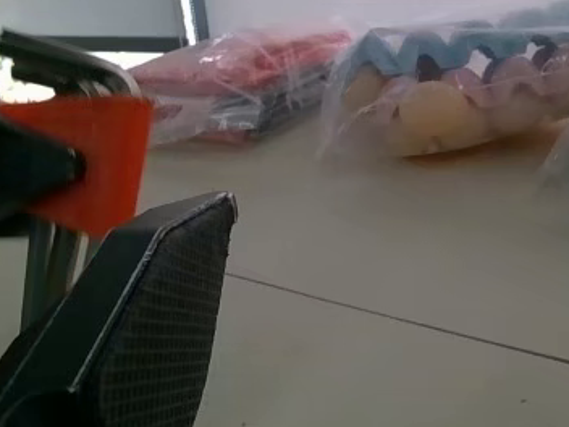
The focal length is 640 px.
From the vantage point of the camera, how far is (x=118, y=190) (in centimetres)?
15.4

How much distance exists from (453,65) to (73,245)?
0.381m

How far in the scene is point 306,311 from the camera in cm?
33.3

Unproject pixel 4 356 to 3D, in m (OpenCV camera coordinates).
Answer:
(-0.027, 0.014, 0.067)

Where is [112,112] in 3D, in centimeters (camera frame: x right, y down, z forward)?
(-3.9, -2.4, 15.3)

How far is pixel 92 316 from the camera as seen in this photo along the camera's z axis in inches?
2.68

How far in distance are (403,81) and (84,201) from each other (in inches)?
14.56

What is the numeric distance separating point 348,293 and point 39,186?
0.216 metres

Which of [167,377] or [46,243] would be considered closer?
[167,377]

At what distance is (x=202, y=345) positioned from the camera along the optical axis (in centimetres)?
9.0

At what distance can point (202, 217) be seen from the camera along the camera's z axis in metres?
0.090

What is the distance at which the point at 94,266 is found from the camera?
76 millimetres

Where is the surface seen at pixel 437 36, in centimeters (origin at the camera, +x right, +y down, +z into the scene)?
(12.1, -14.1, 49.0)

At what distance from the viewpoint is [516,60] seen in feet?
1.490

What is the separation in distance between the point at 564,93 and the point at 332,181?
0.593 ft

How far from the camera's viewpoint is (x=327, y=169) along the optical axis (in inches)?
19.36

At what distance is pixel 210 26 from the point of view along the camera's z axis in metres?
1.028

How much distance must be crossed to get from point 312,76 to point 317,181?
0.230m

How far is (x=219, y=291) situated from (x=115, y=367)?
3.3 centimetres
